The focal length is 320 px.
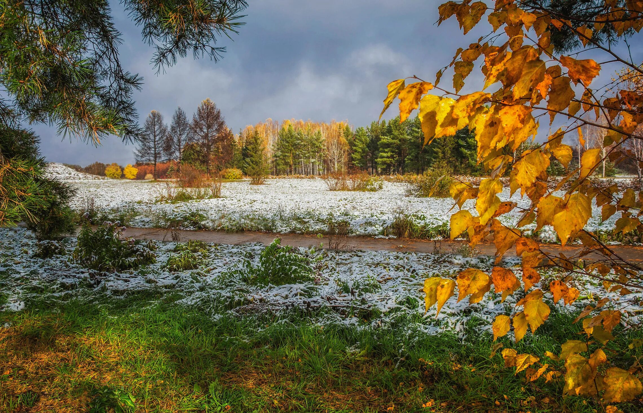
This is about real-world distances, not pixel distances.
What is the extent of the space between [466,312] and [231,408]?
192 centimetres

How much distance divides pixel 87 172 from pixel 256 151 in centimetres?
1853

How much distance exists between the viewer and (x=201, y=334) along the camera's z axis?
7.68 ft

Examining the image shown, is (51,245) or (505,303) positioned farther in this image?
(51,245)

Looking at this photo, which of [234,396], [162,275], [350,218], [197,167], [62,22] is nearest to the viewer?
[234,396]

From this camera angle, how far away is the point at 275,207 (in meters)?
9.68

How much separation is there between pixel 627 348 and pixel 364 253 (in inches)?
116

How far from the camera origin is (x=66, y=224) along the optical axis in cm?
399

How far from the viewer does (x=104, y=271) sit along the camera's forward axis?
3.56 meters

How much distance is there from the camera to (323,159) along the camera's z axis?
4647 centimetres

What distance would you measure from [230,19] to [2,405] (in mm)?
2841

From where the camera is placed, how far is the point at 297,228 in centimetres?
679

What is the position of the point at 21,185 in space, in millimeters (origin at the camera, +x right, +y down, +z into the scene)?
(-2094, -146, 2232)

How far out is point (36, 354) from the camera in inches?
82.4

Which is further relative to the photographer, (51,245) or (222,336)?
(51,245)

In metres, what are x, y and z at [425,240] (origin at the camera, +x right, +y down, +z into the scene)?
(1.92, 0.63, 5.89)

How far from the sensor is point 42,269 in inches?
141

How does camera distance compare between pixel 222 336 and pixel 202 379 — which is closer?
pixel 202 379

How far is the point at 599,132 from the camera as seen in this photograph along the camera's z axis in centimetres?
1695

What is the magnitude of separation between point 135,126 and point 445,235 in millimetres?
5284

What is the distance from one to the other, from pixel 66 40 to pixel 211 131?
93.7ft

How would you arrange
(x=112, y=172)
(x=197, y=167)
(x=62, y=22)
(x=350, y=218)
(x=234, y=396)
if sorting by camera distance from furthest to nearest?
(x=112, y=172) → (x=197, y=167) → (x=350, y=218) → (x=62, y=22) → (x=234, y=396)

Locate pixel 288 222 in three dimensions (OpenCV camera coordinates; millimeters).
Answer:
(-763, 373, 7309)
